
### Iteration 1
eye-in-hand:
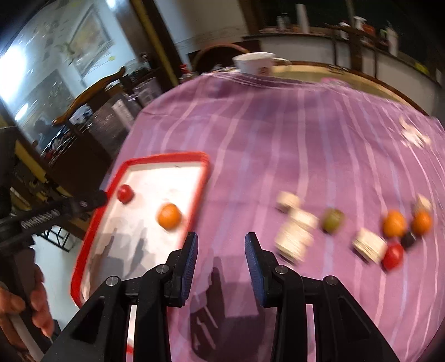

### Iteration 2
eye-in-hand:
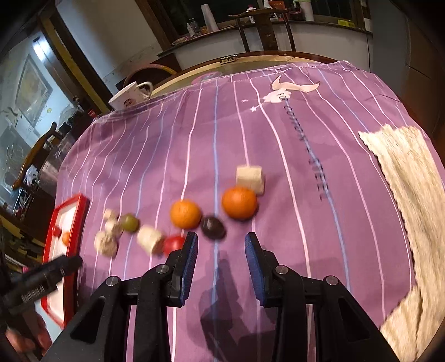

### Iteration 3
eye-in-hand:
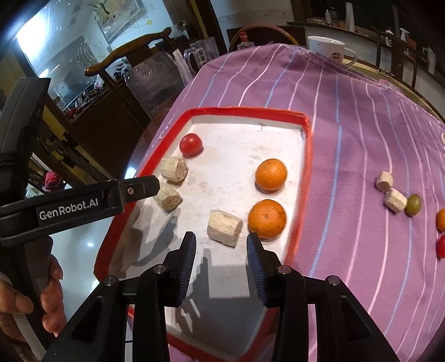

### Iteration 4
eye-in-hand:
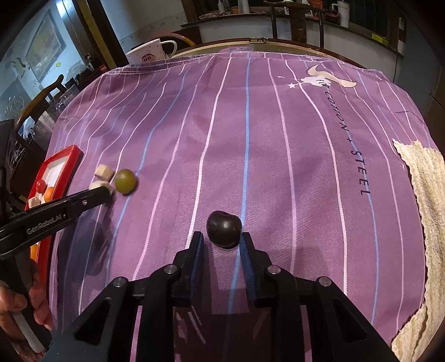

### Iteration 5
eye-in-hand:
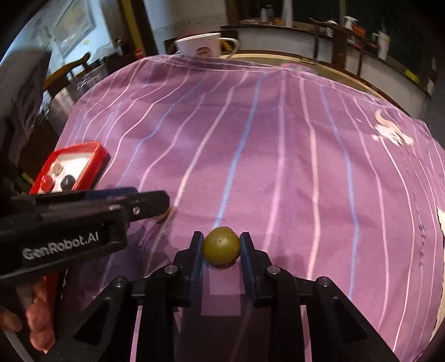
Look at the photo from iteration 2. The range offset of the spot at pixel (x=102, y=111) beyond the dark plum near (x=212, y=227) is 1118 mm.
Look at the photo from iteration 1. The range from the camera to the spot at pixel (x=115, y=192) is 297 mm.
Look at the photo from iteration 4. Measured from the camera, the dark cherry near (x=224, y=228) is 113 mm away.
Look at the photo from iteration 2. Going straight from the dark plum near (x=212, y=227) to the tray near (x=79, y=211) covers 300 mm.
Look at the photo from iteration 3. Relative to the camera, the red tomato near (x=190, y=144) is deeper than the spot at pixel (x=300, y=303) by 175 mm.
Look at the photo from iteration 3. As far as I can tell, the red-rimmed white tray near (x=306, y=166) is 164 mm from the camera.
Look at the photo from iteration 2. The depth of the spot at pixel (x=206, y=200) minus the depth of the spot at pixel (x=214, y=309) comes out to 70 mm.
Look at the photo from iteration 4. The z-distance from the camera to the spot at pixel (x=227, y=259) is 123 mm.
